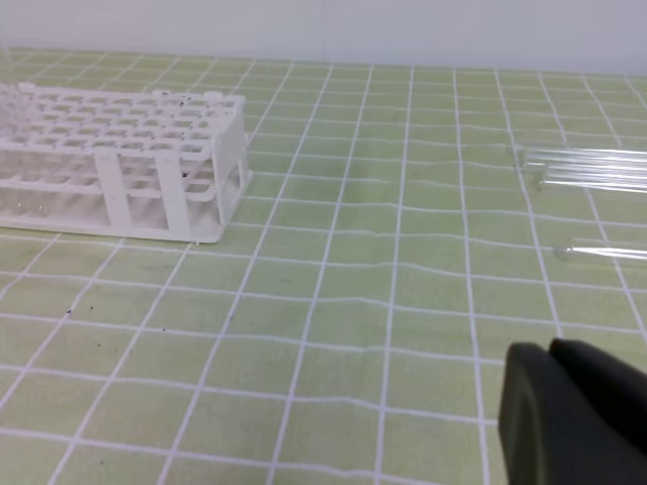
Question: Quick one: depth of the spot at (83, 41) in millimeters?
Answer: About 792 mm from the camera.

Question: camera to the spot at (176, 214) distance pls
(Unit: millimeters)
Answer: 405 mm.

Question: distance from the spot at (446, 127) to the spot at (638, 185) in millimeters?
Answer: I get 173 mm.

Question: From the camera, how far is the spot at (446, 127) in millimeters?
Answer: 583 mm.

Question: distance camera the spot at (496, 383)
(Unit: millimeters)
Answer: 319 mm, roughly.

Question: Estimate the camera's range to the spot at (638, 185). (Unit: millimeters)
Answer: About 491 mm from the camera.

Question: Judging from the image, how far is the spot at (57, 136) from the spot at (51, 91) in millimeters?
Answer: Best guess: 88 mm.

